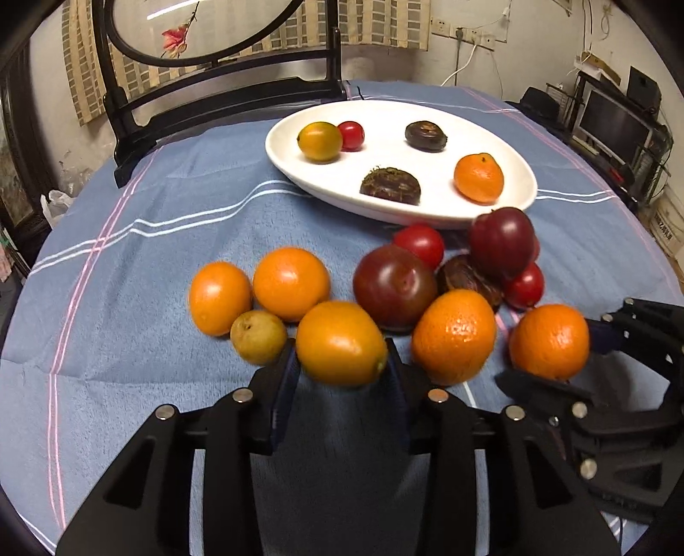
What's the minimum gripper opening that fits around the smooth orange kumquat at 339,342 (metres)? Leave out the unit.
0.036
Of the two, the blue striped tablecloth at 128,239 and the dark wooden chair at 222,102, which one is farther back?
dark wooden chair
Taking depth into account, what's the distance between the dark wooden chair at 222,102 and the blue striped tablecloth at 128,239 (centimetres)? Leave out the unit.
25.1
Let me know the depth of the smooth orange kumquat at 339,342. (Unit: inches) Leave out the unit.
3.7
